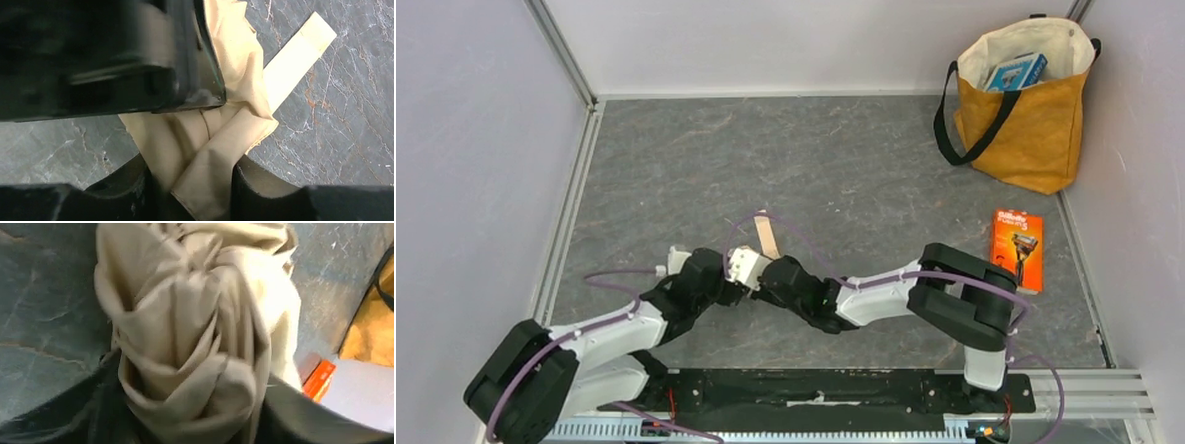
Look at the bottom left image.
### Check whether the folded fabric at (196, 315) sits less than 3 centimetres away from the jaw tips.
no

